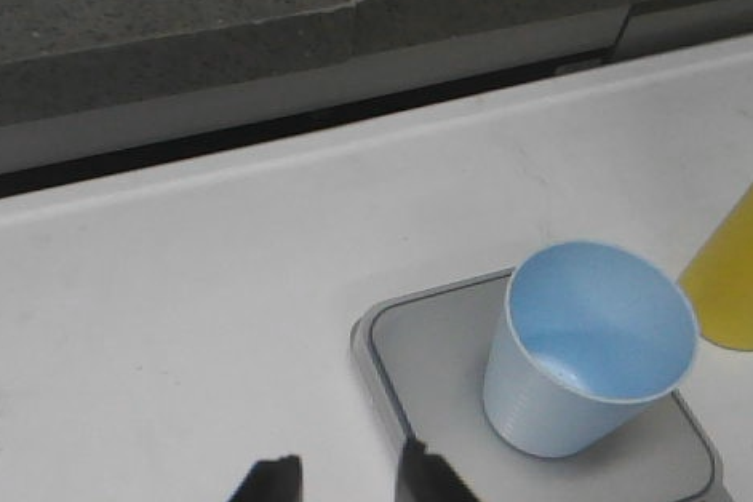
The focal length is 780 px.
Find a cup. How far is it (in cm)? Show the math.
Location: (597, 333)
Endpoints: (484, 401), (669, 279)
Apparent size = √((669 - 484)² + (401 - 279)²) = 222 px
Real size ≈ 9.4 cm
Distance = focal length · real size / apparent size = 780 · 9.4 / 222 = 33.0 cm
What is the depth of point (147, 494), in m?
0.375
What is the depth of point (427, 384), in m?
0.379
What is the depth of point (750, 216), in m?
0.388
